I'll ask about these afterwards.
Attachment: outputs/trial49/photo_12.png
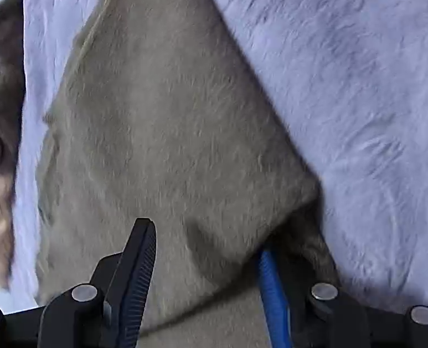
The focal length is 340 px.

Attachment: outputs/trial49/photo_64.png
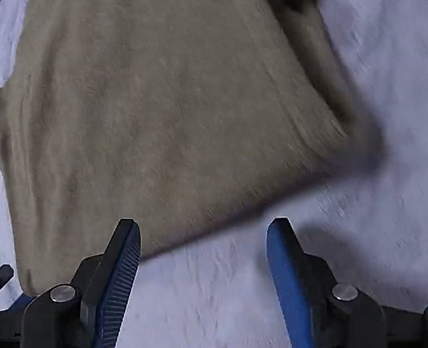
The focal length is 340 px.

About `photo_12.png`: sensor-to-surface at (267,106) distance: 10.6 centimeters
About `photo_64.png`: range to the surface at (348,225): 12.0 centimeters
